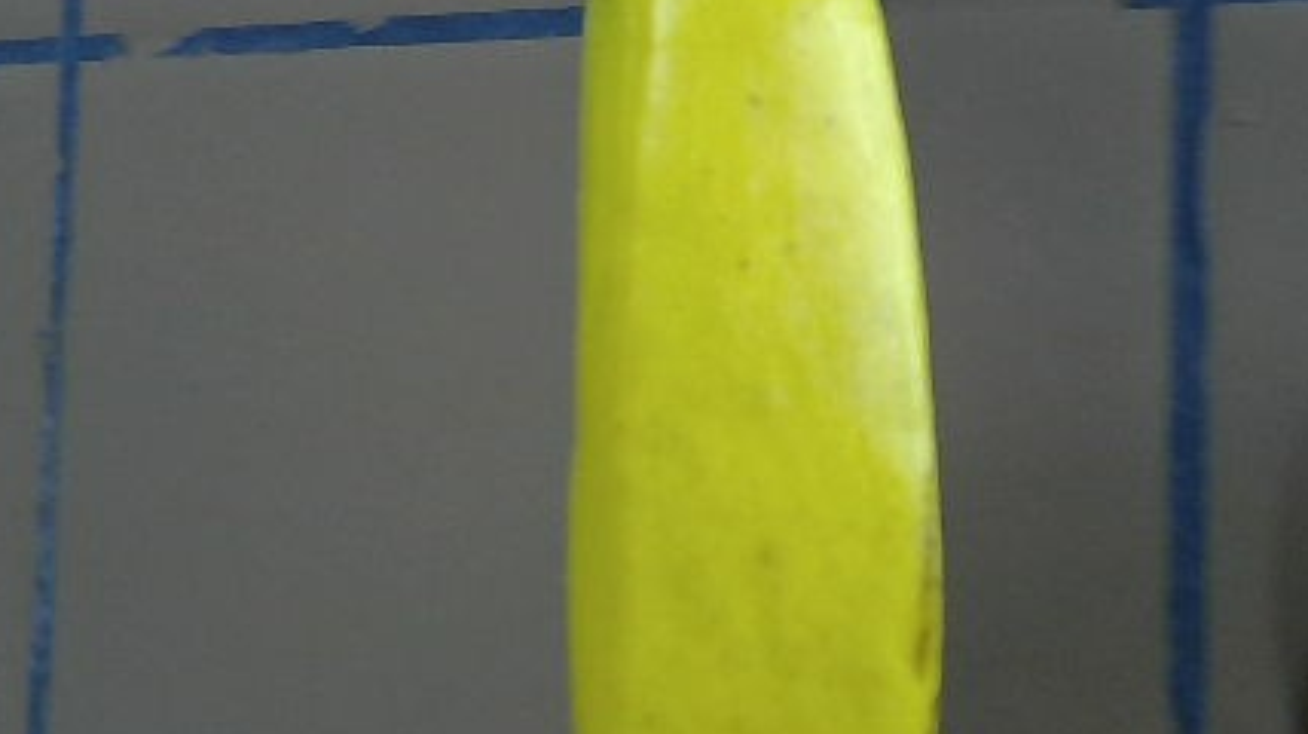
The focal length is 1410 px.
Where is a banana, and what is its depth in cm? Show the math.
Position in the image: (753, 570)
Endpoints: (576, 399), (930, 399)
Apparent size = 930 − 576 = 354 px
Real size ≈ 3.1 cm
Distance = focal length × real size ÷ apparent size = 1410 × 3.1 ÷ 354 = 12.3 cm
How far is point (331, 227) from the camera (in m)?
0.493
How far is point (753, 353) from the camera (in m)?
0.120
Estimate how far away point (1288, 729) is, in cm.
37.0
